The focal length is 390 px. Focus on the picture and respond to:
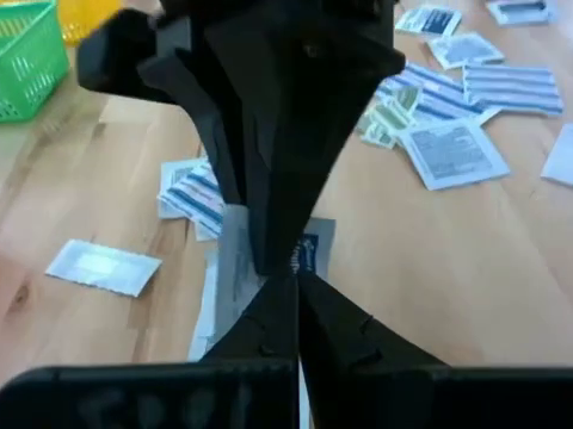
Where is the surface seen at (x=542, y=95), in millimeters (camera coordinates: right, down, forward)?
(172, -80, 269)

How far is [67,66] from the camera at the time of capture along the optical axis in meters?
0.349

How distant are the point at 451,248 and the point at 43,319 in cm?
20.1

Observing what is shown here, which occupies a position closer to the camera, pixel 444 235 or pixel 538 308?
pixel 538 308

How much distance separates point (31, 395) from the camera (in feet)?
0.112

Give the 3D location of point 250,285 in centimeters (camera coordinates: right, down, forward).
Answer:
(-1.2, 2.2, 12.1)

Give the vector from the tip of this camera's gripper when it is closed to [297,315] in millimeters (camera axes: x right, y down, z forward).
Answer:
(-2, 1, -32)

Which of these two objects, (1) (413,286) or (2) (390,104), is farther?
(2) (390,104)

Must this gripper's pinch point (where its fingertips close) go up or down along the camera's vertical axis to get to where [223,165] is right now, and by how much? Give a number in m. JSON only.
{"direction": "up", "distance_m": 0.037}

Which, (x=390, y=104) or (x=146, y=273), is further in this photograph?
(x=390, y=104)

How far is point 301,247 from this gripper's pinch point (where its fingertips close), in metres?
0.023

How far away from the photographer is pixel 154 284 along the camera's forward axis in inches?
7.42

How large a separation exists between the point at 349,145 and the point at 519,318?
0.134m

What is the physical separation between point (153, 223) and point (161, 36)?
11.1 cm

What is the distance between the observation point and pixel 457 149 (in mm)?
236

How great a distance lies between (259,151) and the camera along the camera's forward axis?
0.376ft

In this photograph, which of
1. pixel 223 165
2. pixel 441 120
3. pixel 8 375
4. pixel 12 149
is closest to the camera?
pixel 223 165

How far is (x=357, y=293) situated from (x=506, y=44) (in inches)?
10.45

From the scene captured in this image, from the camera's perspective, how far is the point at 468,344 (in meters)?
0.160

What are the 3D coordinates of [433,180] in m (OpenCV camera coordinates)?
(0.082, -0.019, 0.222)

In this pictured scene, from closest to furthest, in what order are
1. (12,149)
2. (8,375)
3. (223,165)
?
(223,165)
(8,375)
(12,149)

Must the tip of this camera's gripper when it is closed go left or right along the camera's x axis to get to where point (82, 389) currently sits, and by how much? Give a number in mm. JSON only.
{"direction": "left", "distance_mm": 23}

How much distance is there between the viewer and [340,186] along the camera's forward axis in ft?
0.741

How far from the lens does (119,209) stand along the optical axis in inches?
8.89

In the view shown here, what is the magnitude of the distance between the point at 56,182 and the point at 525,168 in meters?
0.288

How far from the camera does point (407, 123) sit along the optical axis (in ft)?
0.830

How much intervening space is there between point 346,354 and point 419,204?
0.164 meters
